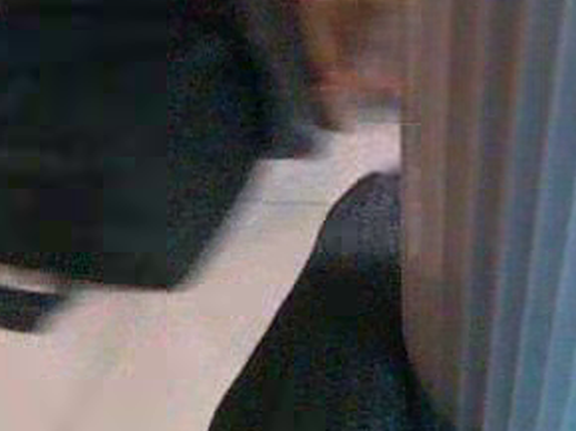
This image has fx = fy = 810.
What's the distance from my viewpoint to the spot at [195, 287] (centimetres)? approx. 106.8 cm
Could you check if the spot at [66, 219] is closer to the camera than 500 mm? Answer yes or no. no
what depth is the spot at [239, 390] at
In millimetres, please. approx. 67 mm
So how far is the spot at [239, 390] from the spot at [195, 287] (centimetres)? approx. 101.0 cm
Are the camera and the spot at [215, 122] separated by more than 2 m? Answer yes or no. no
